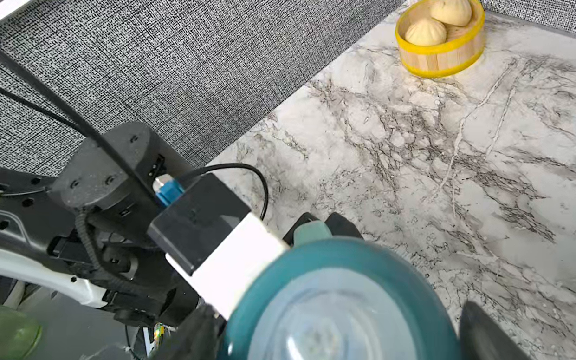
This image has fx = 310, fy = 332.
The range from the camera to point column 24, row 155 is 25.4 inches.
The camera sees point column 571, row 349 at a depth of 11.6 inches.
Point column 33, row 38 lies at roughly 21.9 inches from the camera.
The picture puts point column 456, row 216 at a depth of 16.3 inches.
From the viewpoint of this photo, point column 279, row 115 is 27.9 inches away.
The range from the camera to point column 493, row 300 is 13.7 inches.
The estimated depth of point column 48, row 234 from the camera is 11.3 inches.
